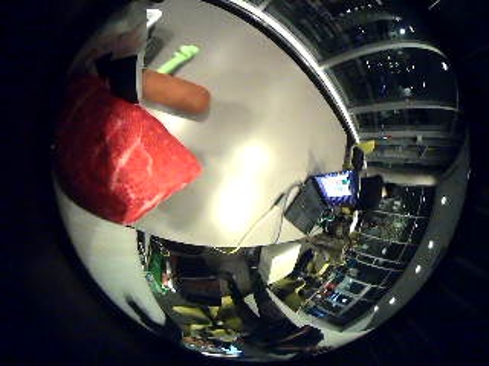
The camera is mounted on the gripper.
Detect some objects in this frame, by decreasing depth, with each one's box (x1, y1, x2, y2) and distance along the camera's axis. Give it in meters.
laptop: [284, 171, 359, 235], 0.644 m
brown sausage toy: [142, 70, 211, 114], 0.190 m

